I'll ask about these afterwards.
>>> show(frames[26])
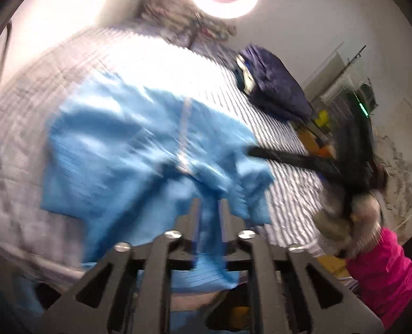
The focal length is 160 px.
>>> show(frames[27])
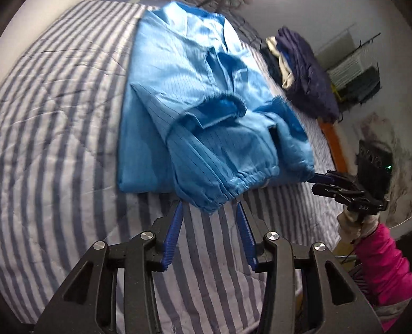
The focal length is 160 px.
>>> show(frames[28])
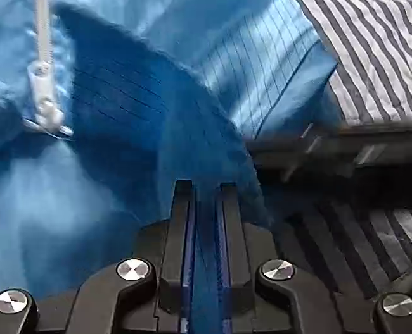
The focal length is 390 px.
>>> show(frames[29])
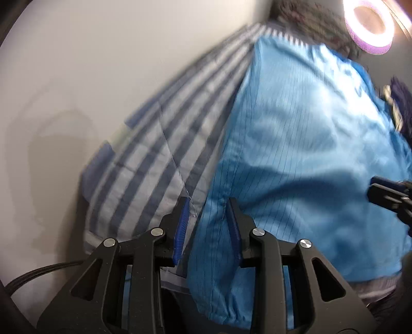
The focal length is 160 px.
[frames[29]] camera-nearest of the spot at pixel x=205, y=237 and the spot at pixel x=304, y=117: the spot at pixel x=205, y=237
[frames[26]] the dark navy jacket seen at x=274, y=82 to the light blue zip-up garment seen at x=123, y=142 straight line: 51.9 cm
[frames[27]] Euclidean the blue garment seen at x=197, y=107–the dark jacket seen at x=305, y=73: 45.9 cm
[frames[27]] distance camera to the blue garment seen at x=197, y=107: 14.6 cm
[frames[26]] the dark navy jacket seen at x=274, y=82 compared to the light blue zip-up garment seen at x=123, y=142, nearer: the light blue zip-up garment
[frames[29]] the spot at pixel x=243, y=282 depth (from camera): 9.1 cm
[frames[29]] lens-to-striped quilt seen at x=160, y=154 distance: 14.5 cm
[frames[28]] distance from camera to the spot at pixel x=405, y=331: 6.4 cm
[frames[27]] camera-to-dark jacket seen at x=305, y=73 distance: 38.0 cm
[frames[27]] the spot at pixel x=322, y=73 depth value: 42.1 cm
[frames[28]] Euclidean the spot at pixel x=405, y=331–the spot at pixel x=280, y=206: 12.3 cm
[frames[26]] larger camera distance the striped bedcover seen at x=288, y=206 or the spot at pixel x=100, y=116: the striped bedcover seen at x=288, y=206
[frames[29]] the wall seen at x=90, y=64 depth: 10.2 cm
